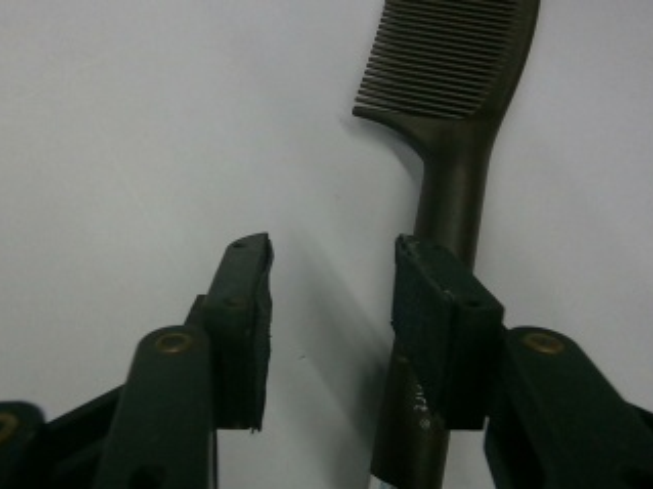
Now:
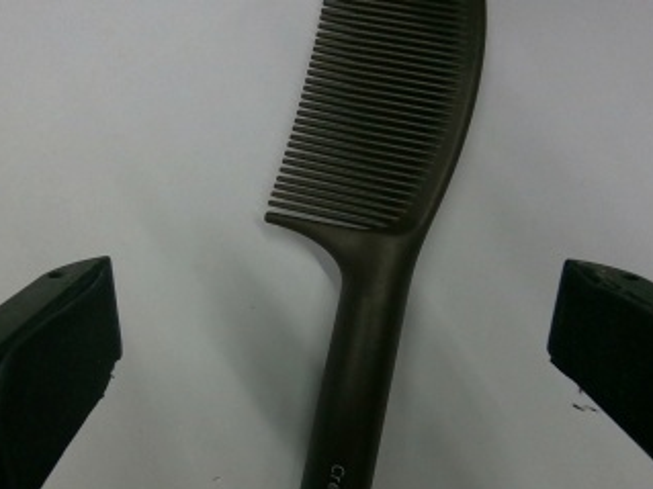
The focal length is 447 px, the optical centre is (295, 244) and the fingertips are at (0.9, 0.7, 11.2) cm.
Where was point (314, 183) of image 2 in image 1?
[396, 82]
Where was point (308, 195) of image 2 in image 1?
[390, 92]
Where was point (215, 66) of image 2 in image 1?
out of view
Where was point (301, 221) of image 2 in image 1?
[386, 114]
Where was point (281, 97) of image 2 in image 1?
[368, 10]
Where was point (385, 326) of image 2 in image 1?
[470, 198]
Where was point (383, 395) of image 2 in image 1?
[472, 254]
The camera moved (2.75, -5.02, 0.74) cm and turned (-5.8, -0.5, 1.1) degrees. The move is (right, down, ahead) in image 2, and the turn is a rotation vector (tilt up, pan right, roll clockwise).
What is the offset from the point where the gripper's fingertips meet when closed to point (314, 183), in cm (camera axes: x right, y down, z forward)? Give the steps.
Match in image 1: (396, 82)
Lens distortion: small
Corrected for the turn = (396, 82) rotated by (5.8, 0.5, -1.1) degrees = (401, 26)
Disparity in y = 26 - 183 = -157 px
Pixels from centre = 26 - 244 = -218 px
Depth = (focal length × move down - pixels from centre × move ahead) / disparity = (447 × (-5.02) - (-218) × 0.74) / (-157) = (-2243.94 - (-161.32)) / (-157) = -2082.62 / (-157) = 13.3 cm
Right of the camera = (x - centre x) × depth / focal length = (314 - 295) × 13.3 / 447 = 0.6 cm
Down from the camera = (y - centre y) × depth / focal length = (183 - 244) × 13.3 / 447 = -1.8 cm
From the fingertips = (right, down, depth) - fingertips = (0.6, -1.8, 13.3) - (0.9, 0.7, 11.2) = (-0.3, -2.5, 2.1) cm
Is that point where the fingertips would close? no
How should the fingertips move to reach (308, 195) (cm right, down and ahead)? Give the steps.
Match in image 1: (390, 92)
Lens distortion: small
Corrected for the turn = (390, 92) rotated by (5.8, 0.5, -1.1) degrees = (395, 37)
Disparity in y = 37 - 195 = -158 px
Pixels from centre = 37 - 244 = -207 px
Depth = (focal length × move down - pixels from centre × move ahead) / disparity = (447 × (-5.02) - (-207) × 0.74) / (-158) = (-2243.94 - (-153.18)) / (-158) = -2090.76 / (-158) = 13.2 cm
Right of the camera = (x - centre x) × depth / focal length = (308 - 295) × 13.2 / 447 = 0.4 cm
Down from the camera = (y - centre y) × depth / focal length = (195 - 244) × 13.2 / 447 = -1.4 cm
From the fingertips = (right, down, depth) - fingertips = (0.4, -1.4, 13.2) - (0.9, 0.7, 11.2) = (-0.5, -2.1, 2.0) cm
Is that point where the fingertips would close? no
